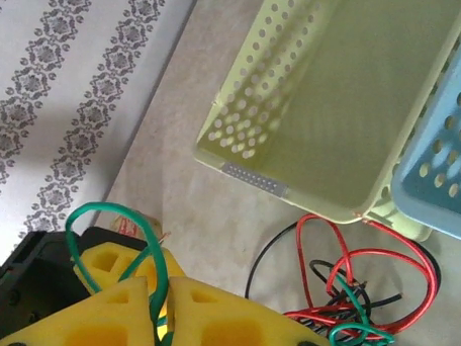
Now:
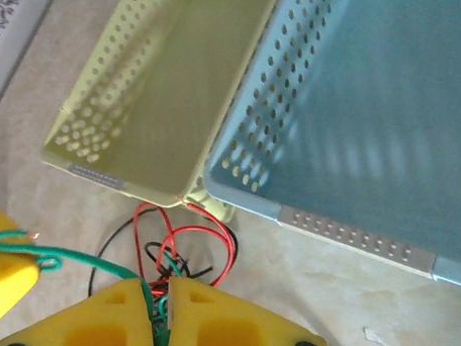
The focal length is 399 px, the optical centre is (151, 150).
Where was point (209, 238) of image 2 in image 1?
[398, 261]
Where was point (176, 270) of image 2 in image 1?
[351, 296]
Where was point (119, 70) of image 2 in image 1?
[277, 54]
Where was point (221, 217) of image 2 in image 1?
[416, 235]
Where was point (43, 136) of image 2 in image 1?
[196, 130]
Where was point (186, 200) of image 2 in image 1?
[367, 217]
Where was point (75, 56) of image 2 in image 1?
[227, 42]
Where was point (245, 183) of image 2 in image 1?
[452, 195]
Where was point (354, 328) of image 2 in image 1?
out of view
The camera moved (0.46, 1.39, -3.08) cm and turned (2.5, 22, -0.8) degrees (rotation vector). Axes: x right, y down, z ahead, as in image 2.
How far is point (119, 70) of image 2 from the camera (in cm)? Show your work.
Match in image 1: (277, 54)
Lens distortion: small
Corrected for the turn = (277, 54) rotated by (-2.5, -22, 0.8) degrees = (120, 77)
Shift in y = 77 - 70 = 7 px, too small to triangulate
Depth by eye ≈ 47.5 cm
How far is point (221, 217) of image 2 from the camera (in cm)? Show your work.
Match in image 1: (416, 235)
Lens distortion: small
Corrected for the turn = (416, 235) rotated by (-2.5, -22, 0.8) degrees = (233, 242)
Shift in y = 242 - 217 = 25 px
Pixels from centre = 242 - 150 = 92 px
Depth = (focal length × move down - pixels from centre × move ahead) / shift = (399 × 1.39 - 92 × (-3.08)) / 25 = (554.61 - (-283.36)) / 25 = 837.97 / 25 = 33.5 cm
